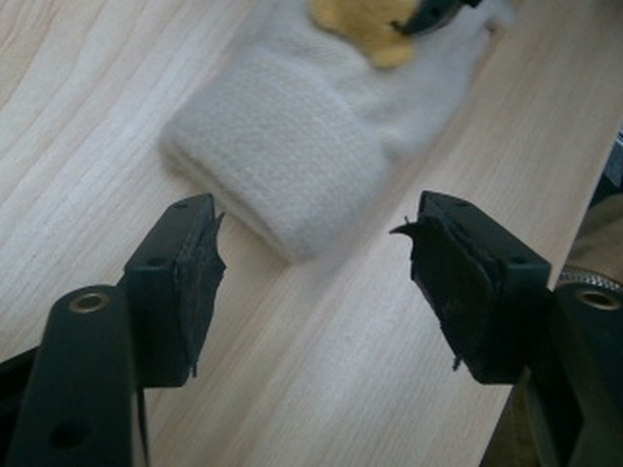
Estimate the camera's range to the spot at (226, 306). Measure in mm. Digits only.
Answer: 162
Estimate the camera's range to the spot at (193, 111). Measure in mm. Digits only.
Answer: 158
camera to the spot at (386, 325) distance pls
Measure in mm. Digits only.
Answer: 176
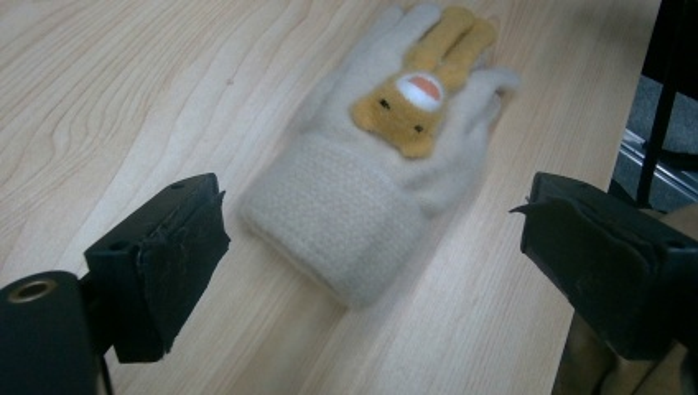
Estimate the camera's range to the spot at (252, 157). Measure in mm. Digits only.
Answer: 192
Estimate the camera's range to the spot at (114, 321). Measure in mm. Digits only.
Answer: 67
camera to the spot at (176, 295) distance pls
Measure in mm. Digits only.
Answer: 76
